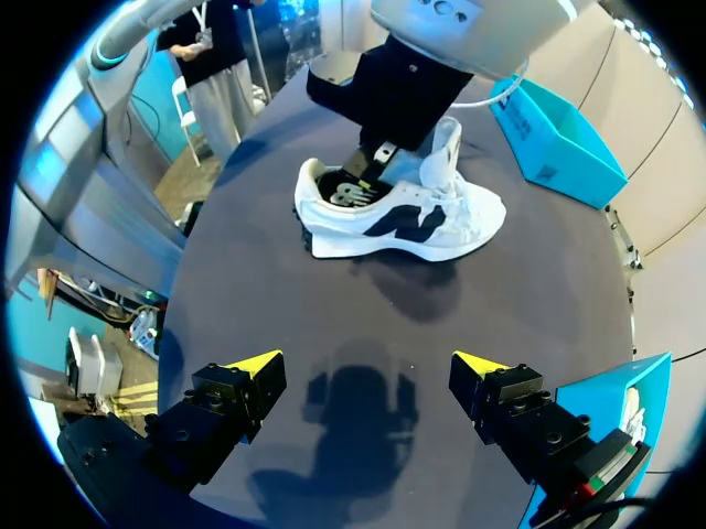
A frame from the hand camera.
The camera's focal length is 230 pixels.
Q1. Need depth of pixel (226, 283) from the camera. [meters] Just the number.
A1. 0.299

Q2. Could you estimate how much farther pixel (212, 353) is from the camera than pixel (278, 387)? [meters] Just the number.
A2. 0.158

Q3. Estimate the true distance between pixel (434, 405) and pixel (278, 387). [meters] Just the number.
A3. 0.218

